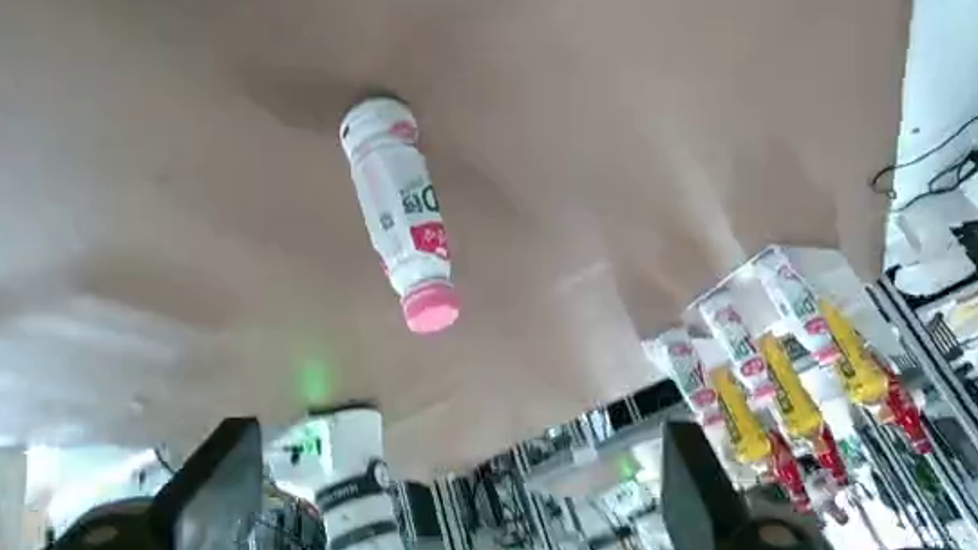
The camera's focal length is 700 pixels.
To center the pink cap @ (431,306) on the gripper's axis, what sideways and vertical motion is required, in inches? left: 2.0 in, down: 2.7 in
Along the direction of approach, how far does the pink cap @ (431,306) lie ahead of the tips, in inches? about 13.6 in
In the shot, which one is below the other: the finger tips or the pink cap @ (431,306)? the finger tips
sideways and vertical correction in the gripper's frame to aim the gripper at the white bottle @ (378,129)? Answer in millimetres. left: 101 mm, up: 58 mm
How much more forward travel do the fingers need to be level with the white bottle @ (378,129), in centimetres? about 42.8 cm
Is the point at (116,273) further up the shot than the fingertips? yes
